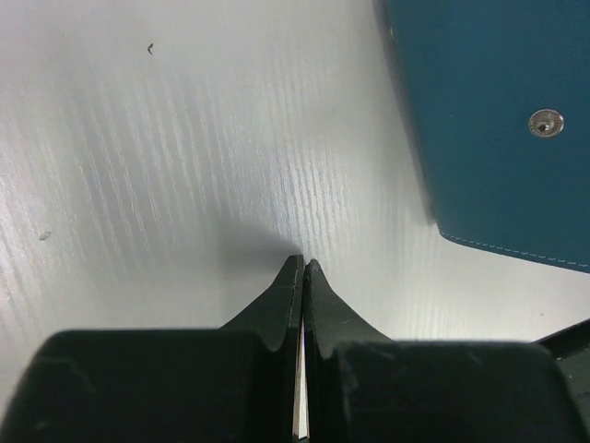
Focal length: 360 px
farther from camera (the point at (524, 291) vs the point at (295, 282)):
The point at (524, 291)
deeper object, the point at (376, 308) vs the point at (511, 306):
The point at (511, 306)
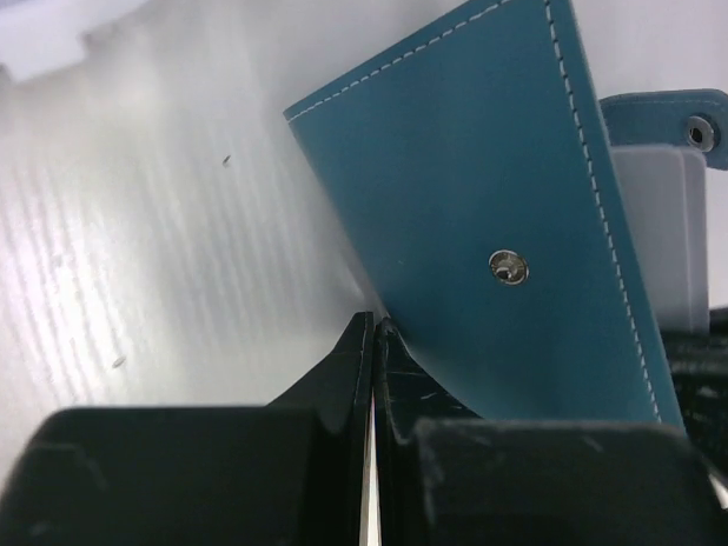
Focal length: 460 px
farther from camera (the point at (304, 318) vs the point at (648, 344)):
The point at (304, 318)
deeper object, the point at (396, 59) vs the point at (341, 68):
The point at (341, 68)
